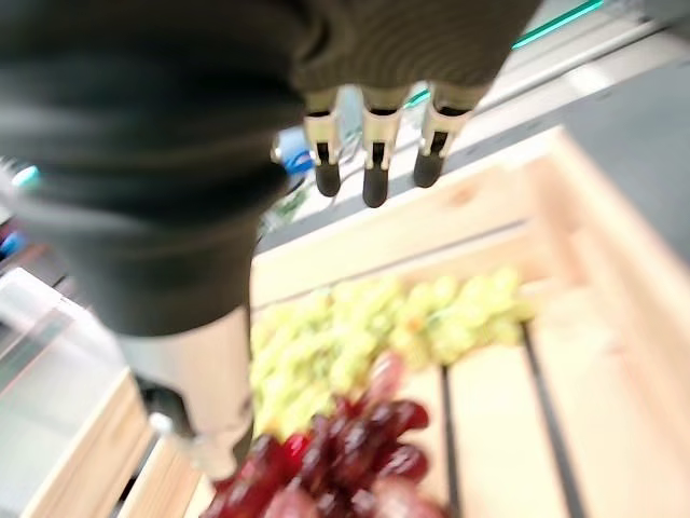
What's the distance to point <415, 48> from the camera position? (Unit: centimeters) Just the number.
6.2
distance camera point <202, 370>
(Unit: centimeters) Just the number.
7.5
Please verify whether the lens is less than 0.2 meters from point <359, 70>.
Yes.
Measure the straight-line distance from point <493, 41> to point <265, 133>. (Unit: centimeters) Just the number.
4.9
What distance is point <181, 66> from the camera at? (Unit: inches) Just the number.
1.7
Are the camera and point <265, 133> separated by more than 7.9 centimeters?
No.
